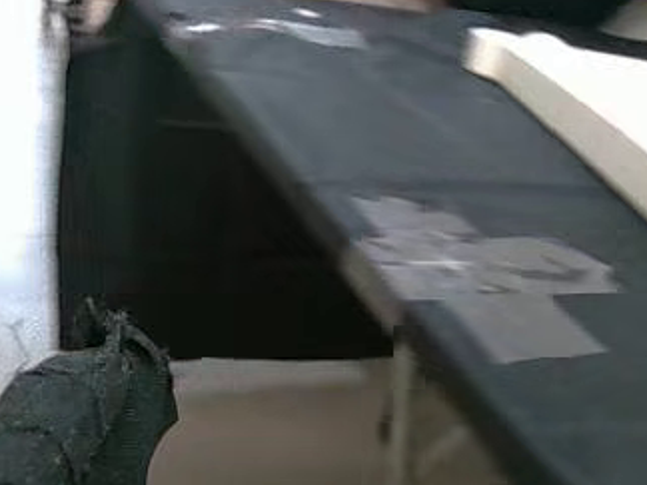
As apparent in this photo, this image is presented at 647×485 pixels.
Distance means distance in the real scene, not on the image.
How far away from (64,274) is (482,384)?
795 mm

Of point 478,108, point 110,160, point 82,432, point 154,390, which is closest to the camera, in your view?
point 82,432

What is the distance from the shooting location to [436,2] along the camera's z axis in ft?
3.545

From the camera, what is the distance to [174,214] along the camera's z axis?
0.931 metres

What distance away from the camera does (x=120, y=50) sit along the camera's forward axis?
0.816 m

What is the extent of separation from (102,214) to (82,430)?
872 mm

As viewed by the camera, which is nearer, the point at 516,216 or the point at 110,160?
the point at 516,216

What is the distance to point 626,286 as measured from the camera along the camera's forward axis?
1.194ft

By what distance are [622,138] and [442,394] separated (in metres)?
0.265

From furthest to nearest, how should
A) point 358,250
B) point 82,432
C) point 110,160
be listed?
point 110,160
point 358,250
point 82,432

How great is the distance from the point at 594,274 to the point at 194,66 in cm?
35.0

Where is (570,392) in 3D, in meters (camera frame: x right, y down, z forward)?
(0.087, 0.053, 0.280)

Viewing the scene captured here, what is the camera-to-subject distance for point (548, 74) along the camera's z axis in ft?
1.981

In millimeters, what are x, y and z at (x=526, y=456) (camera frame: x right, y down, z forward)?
(65, 69, 257)

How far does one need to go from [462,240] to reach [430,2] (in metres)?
0.787

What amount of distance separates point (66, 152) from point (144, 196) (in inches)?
3.77

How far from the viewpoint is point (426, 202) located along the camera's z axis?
16.32 inches

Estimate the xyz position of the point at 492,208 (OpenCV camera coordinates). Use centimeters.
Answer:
(8.8, -1.7, 42.1)

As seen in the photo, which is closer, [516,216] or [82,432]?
[82,432]

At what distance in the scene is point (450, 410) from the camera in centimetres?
29.6

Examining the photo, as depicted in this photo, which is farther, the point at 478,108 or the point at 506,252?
the point at 478,108

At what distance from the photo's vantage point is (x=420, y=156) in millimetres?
475

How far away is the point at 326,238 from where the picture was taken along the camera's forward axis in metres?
0.394
